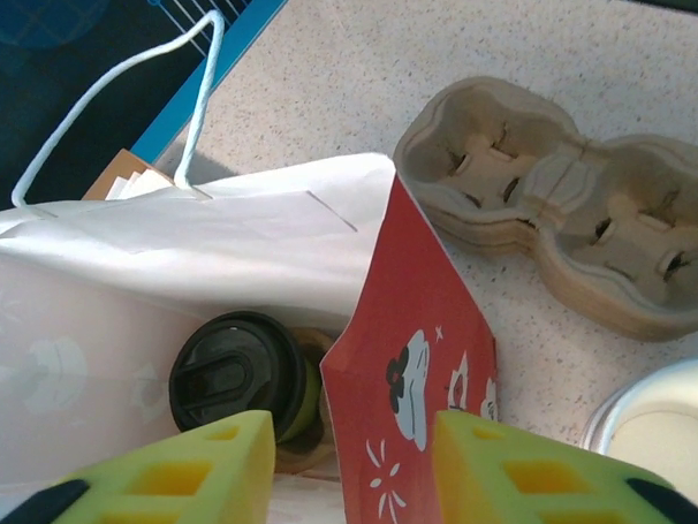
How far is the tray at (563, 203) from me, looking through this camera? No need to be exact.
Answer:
about 27 centimeters
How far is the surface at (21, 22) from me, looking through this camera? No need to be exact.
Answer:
about 47 centimeters
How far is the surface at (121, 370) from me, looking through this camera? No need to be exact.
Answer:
about 26 centimeters
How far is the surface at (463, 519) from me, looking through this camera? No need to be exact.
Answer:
about 7 centimeters
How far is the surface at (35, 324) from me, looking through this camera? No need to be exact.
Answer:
about 22 centimeters
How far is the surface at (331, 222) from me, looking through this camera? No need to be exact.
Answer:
about 16 centimeters
